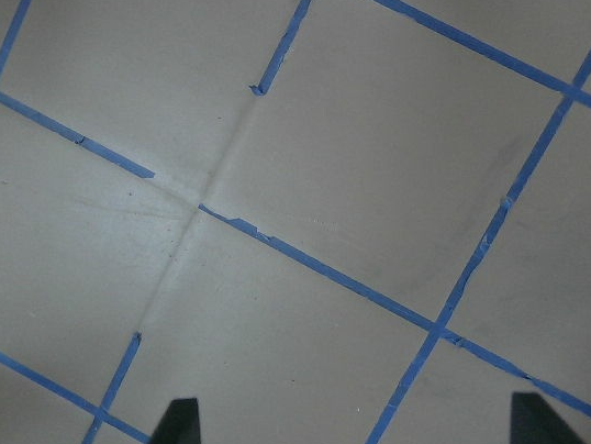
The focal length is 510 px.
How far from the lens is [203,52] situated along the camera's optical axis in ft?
1.555

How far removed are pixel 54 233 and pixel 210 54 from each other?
0.761ft

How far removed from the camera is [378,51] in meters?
0.450

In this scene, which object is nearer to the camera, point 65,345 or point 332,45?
point 332,45

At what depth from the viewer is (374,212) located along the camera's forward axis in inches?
18.18

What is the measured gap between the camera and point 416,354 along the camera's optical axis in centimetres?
46.6

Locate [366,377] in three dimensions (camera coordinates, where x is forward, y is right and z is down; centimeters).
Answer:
(47.5, 6.6, 14.5)

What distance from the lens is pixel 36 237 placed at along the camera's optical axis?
0.513m

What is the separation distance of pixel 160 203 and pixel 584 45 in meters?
0.402

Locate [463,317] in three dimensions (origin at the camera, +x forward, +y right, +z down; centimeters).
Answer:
(45.7, 15.2, 8.6)

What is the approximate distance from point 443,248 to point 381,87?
0.155m

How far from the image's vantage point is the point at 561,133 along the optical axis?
1.419ft

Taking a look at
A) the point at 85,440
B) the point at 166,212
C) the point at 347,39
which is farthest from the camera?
the point at 85,440

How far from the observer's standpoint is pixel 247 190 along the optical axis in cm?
47.7

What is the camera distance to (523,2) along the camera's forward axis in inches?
16.87

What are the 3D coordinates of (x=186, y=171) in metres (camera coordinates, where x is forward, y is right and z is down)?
(0.485, -0.103, -0.047)

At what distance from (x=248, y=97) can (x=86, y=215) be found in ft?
0.643

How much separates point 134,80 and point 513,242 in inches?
14.86

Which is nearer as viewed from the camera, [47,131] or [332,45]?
[332,45]

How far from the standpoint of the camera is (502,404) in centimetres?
45.8

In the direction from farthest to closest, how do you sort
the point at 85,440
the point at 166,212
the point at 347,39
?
1. the point at 85,440
2. the point at 166,212
3. the point at 347,39

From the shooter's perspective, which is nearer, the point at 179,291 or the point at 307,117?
the point at 307,117

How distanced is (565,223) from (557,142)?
0.071 m
